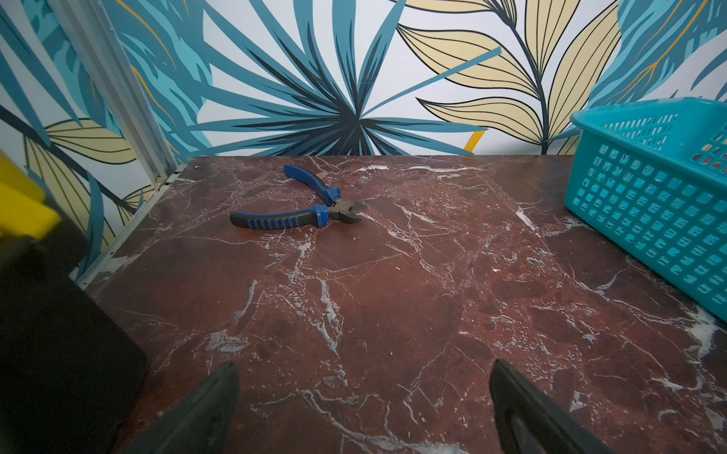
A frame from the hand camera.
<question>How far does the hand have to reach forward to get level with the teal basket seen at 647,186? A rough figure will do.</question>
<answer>Estimated 0.17 m.</answer>
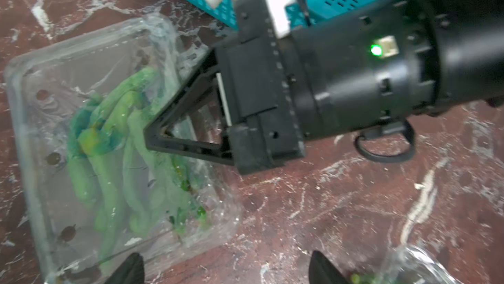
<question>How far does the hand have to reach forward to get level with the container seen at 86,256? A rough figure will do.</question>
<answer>Estimated 0.07 m.</answer>
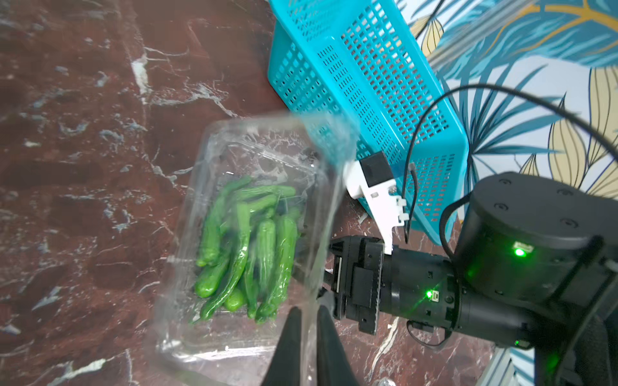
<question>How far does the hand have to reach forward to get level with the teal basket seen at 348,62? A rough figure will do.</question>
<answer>Estimated 0.42 m.</answer>
